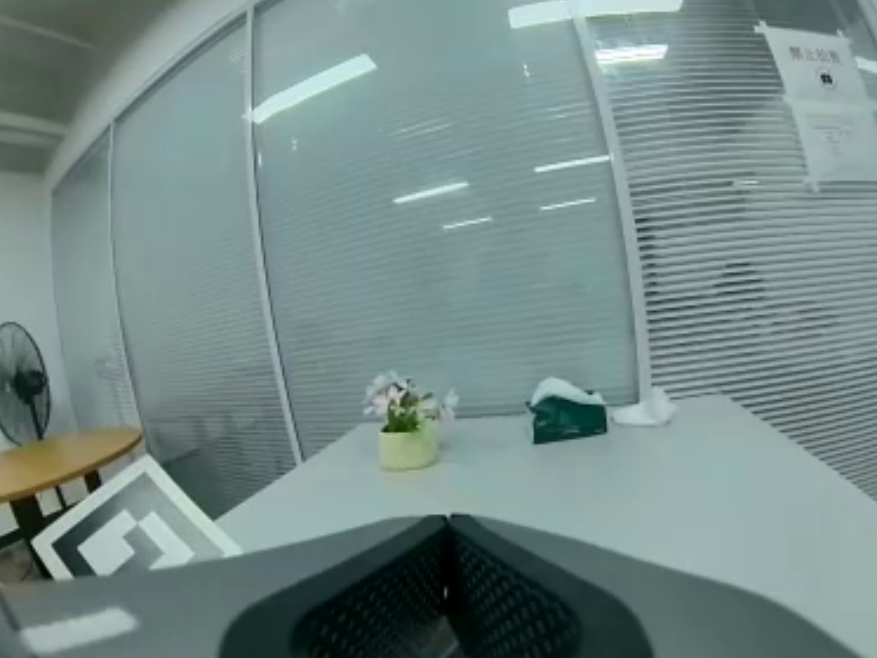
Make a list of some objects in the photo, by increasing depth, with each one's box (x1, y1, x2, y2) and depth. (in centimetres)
- crumpled white tissue: [609, 388, 677, 428]; 67.0 cm
- potted flower plant: [364, 371, 458, 470]; 67.2 cm
- green tissue box: [529, 397, 607, 444]; 69.3 cm
- ceiling light: [595, 45, 668, 68]; 72.8 cm
- ceiling light: [249, 54, 376, 125]; 91.6 cm

